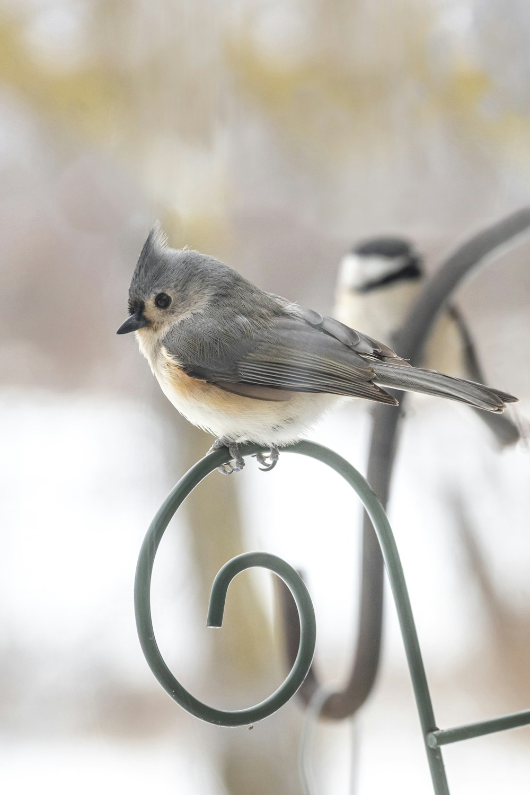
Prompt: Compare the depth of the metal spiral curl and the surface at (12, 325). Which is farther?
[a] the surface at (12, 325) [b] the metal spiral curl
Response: [a] the surface at (12, 325)

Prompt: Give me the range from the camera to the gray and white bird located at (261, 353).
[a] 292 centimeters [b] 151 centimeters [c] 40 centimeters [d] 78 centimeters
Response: [c] 40 centimeters

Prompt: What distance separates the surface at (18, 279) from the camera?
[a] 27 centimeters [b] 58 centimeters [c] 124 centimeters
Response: [b] 58 centimeters

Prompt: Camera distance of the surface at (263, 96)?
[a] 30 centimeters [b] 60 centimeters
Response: [b] 60 centimeters

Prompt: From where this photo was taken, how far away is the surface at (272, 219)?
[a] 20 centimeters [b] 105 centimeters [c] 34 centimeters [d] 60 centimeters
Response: [d] 60 centimeters

